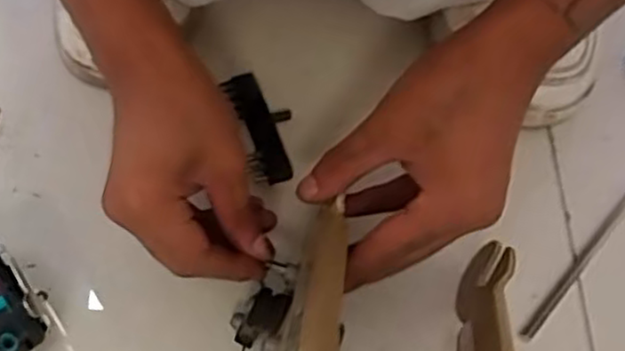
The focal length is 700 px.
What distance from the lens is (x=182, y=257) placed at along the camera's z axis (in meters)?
0.336

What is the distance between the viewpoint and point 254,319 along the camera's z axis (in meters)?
0.355

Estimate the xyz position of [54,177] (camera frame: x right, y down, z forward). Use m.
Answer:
(-0.160, 0.001, 0.418)

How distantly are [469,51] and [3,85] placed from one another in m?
0.295

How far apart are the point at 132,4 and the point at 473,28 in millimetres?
159

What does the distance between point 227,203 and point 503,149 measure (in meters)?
0.131

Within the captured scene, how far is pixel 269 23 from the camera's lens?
50.0 centimetres

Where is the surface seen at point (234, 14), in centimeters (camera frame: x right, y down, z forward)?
(-5.6, -11.4, 49.7)

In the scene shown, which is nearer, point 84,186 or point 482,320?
point 482,320

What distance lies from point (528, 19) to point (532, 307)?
0.170m

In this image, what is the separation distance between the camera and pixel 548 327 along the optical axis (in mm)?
412

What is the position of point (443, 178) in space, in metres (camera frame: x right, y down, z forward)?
(0.057, 0.001, 0.335)

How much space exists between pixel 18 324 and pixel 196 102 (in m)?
0.139

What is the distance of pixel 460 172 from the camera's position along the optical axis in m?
0.334

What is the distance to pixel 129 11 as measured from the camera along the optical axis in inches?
13.04

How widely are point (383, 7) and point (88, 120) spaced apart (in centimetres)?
20.3

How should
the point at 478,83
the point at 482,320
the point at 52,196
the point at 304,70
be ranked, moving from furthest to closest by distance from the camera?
the point at 304,70 > the point at 52,196 > the point at 482,320 > the point at 478,83

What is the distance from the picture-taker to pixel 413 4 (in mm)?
462

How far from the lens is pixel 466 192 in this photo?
1.094 ft

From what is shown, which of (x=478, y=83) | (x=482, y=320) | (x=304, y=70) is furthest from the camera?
(x=304, y=70)

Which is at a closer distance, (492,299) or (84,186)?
(492,299)

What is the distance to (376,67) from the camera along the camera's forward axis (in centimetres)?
48.3

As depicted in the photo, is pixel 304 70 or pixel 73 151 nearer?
pixel 73 151
